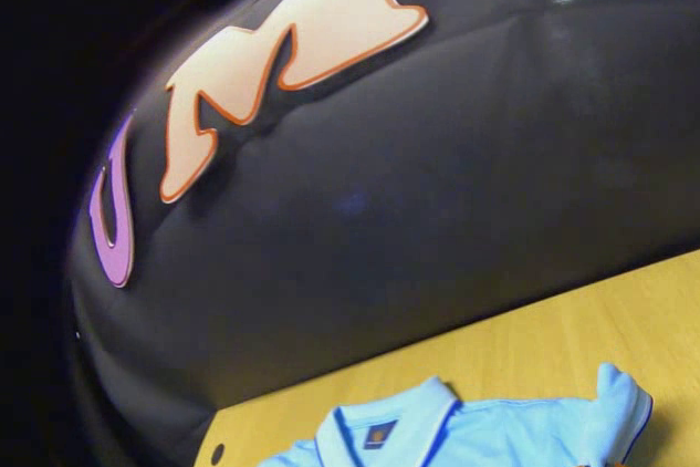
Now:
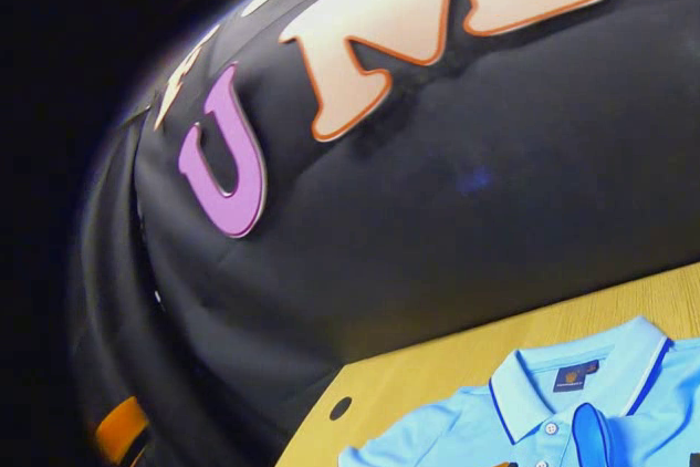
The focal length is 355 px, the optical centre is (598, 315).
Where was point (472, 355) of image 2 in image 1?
[310, 407]
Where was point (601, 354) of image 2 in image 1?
[398, 415]
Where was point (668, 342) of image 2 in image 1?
[456, 404]
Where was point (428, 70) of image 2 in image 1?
[245, 129]
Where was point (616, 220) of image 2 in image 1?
[412, 273]
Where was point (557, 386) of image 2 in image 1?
[367, 444]
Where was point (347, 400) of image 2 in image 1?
[221, 446]
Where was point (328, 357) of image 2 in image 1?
[203, 404]
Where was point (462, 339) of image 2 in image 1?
[302, 388]
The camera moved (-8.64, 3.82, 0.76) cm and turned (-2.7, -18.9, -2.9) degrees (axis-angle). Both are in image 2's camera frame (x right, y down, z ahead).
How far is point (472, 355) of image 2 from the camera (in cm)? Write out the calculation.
Same point in image 1: (310, 407)
Lens distortion: too large to triangulate
Estimated depth: about 40.5 cm
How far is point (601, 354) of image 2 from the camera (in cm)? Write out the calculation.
Same point in image 1: (398, 415)
Lens distortion: too large to triangulate
Estimated depth: about 30.8 cm
